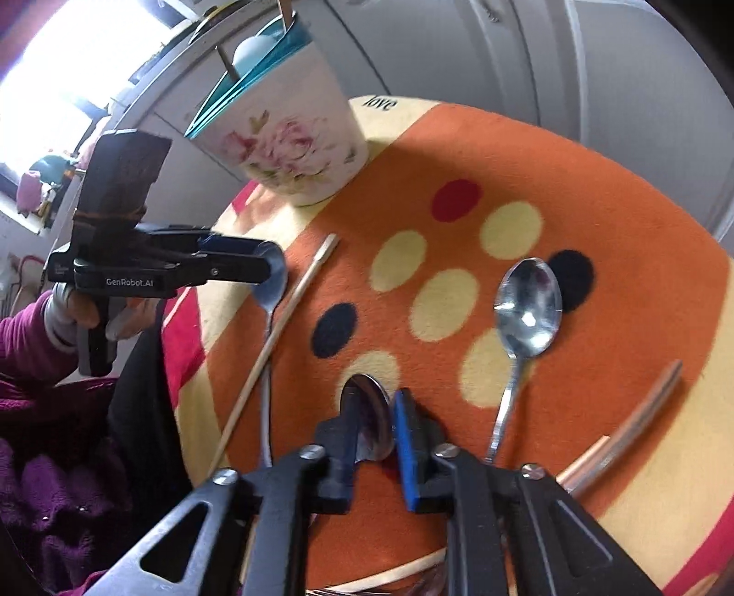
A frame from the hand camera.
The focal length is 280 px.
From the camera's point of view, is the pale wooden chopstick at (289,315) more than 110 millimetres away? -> yes
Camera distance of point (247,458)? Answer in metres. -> 0.163 metres
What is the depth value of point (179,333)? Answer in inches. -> 10.4 inches
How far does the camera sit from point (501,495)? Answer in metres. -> 0.061 metres
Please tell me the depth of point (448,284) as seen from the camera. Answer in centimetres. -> 13.9 centimetres
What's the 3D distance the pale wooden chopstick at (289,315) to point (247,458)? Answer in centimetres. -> 10.3 centimetres
